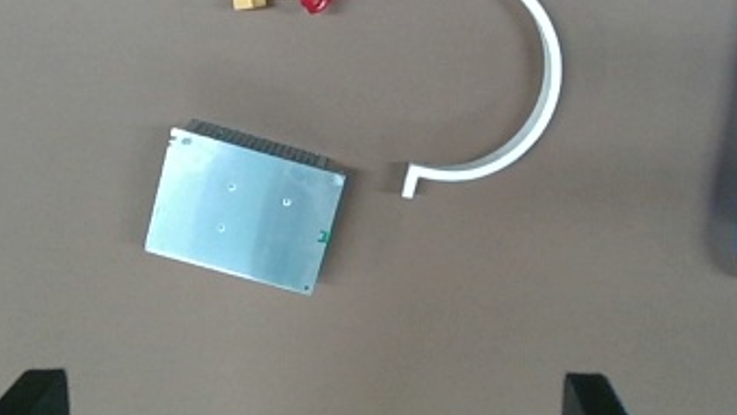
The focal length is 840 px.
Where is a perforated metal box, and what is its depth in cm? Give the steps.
Location: (247, 202)
Edge pixels: (161, 183), (330, 228)
Size in pixels = √((330 - 161)² + (228 - 183)²) = 175 px
Real size ≈ 12.8 cm
Depth = focal length · real size / size in pixels = 840 · 12.8 / 175 = 61.4 cm
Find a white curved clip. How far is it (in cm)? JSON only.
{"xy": [444, 173], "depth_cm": 61.8}
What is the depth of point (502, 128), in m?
0.636
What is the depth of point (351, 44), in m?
0.625
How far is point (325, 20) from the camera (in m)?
0.621
